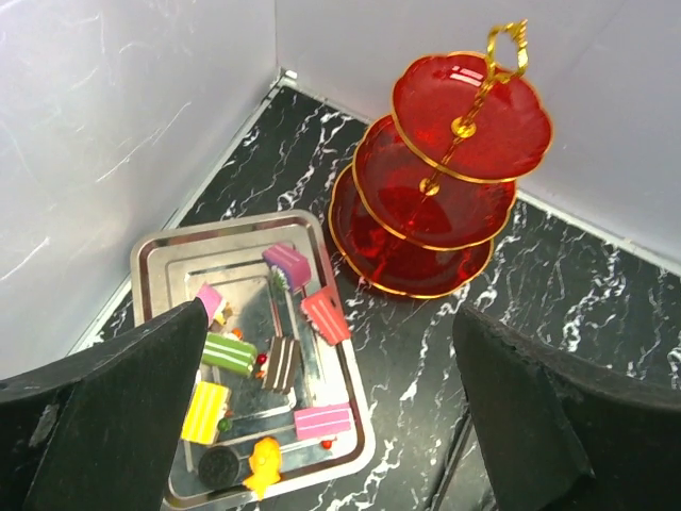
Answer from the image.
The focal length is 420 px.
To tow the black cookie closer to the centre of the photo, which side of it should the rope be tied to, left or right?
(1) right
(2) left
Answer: 1
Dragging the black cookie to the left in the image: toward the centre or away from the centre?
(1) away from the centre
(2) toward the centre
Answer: 1
